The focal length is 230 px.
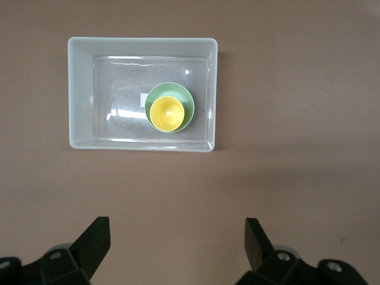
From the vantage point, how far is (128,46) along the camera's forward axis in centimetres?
52.6

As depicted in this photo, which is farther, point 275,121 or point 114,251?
point 114,251

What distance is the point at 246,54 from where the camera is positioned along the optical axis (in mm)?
577

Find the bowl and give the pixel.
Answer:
[185,101]

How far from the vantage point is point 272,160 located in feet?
1.957

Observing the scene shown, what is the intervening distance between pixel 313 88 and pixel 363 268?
500mm

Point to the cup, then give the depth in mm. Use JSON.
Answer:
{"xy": [167, 112], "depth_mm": 526}

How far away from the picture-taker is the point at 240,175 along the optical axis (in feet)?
1.974

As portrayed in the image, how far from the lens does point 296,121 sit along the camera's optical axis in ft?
1.925

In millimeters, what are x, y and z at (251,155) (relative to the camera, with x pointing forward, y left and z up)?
(597, -156, -28)

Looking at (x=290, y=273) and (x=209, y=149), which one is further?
(x=209, y=149)

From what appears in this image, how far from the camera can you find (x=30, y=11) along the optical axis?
580mm

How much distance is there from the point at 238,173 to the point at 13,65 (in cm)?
64.8

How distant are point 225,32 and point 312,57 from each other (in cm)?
22.7

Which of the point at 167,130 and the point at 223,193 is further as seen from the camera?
the point at 223,193

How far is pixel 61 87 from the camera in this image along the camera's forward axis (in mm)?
594

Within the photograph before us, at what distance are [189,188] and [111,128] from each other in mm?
258

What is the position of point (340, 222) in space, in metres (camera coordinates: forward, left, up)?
(0.606, -0.395, -0.205)

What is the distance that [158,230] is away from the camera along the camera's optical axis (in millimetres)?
619

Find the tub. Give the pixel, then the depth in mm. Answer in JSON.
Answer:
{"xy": [80, 95], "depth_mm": 537}
